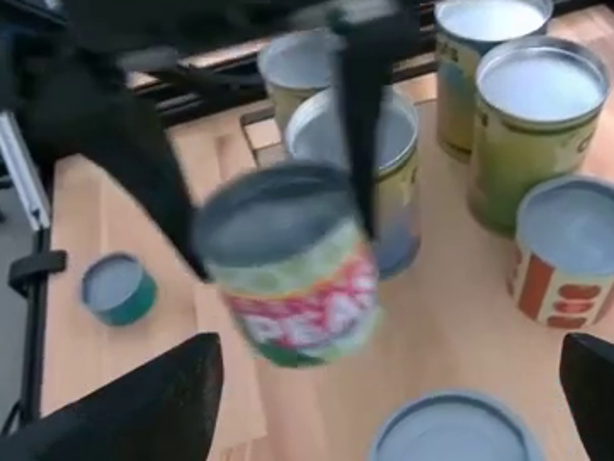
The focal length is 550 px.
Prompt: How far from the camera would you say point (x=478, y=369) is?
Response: around 29.1 cm

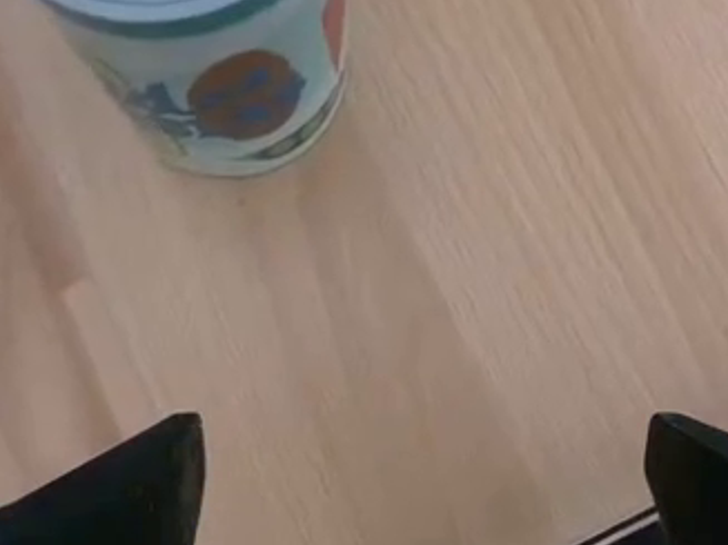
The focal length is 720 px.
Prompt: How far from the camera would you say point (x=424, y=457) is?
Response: around 18.1 cm

